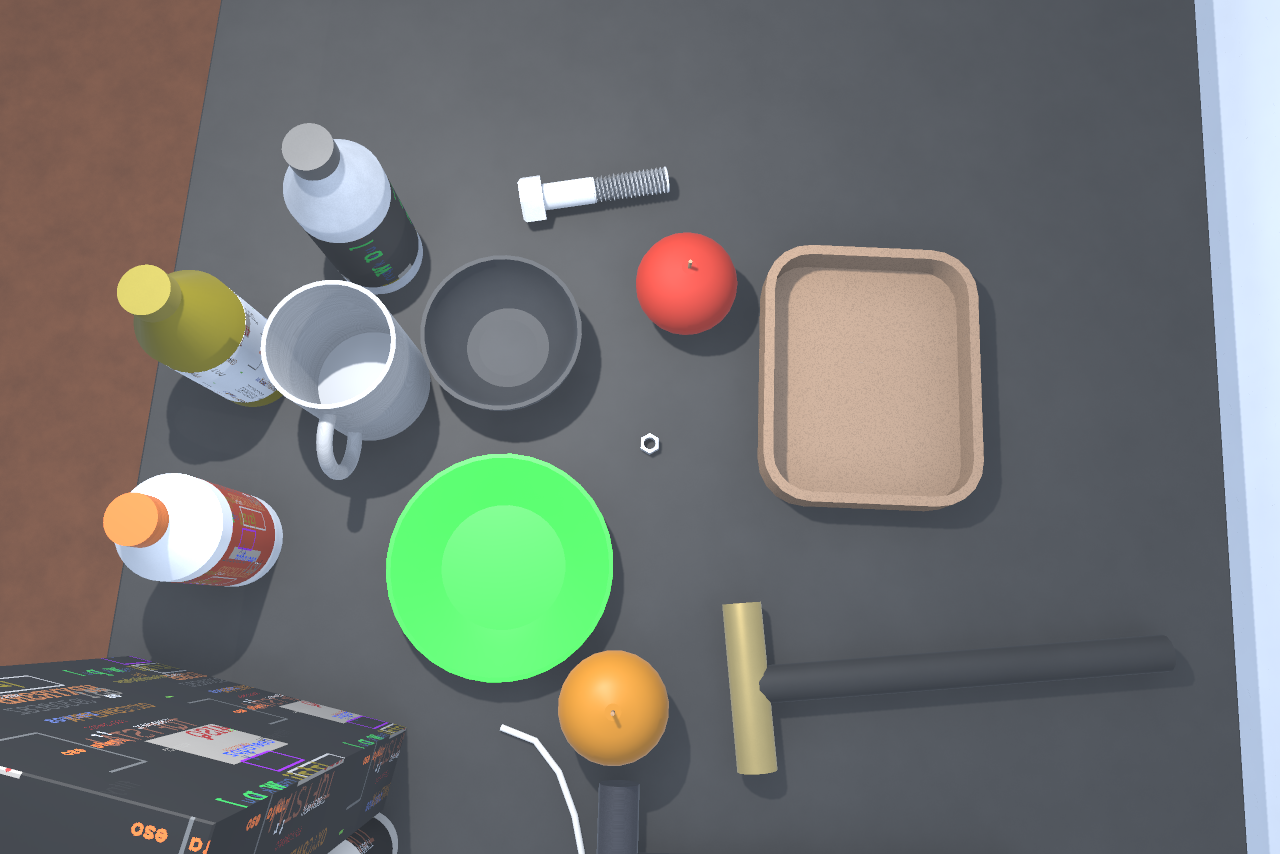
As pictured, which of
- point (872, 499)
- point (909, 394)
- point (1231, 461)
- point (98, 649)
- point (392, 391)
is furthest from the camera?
point (98, 649)

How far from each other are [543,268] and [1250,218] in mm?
552

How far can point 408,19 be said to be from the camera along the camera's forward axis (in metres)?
0.742

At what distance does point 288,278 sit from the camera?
698mm

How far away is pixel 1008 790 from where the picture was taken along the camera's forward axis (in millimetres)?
633

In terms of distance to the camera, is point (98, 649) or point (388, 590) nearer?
point (388, 590)

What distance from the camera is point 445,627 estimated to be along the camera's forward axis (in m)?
0.638

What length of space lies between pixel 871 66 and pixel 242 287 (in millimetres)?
516

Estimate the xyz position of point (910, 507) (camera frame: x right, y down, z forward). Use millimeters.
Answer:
(189, 56, 652)

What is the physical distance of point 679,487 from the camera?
67.1 centimetres

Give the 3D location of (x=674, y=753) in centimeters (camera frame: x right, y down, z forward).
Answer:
(2.3, 22.2, 63.4)

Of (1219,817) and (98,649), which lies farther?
(98,649)

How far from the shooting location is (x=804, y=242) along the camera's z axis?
2.328ft

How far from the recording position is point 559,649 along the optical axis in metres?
0.627

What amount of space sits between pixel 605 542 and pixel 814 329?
0.729ft

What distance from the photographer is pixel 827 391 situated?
683 mm

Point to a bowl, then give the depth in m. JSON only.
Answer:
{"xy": [501, 333], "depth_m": 0.687}

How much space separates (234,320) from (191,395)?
0.138m
